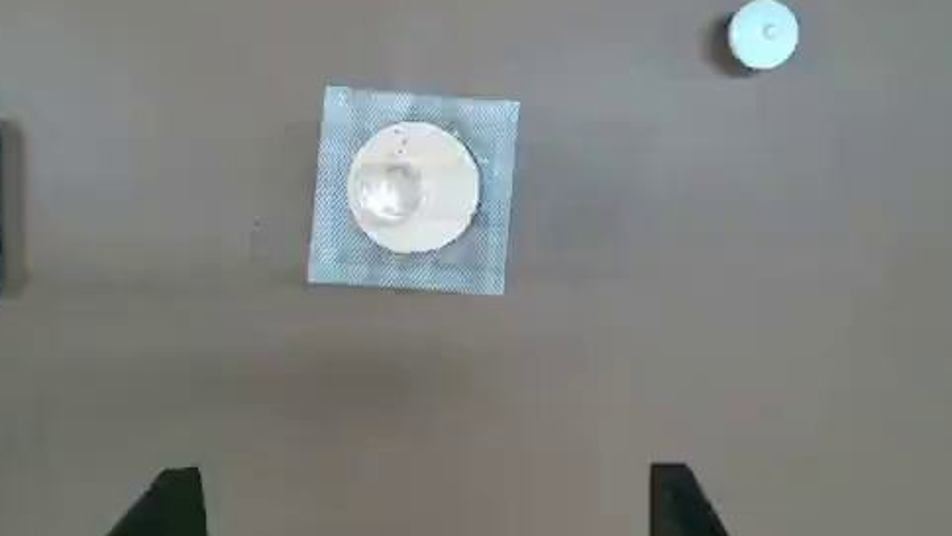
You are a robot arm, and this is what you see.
What's the planar correction from the current tool axis to the little stand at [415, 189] (inches)? Digits only. Use signs: + is right and up.
=> [-1.2, +1.0]
tcp to the little stand along the approach axis, how far
I need it in inches. Digits only.
=> 12.8
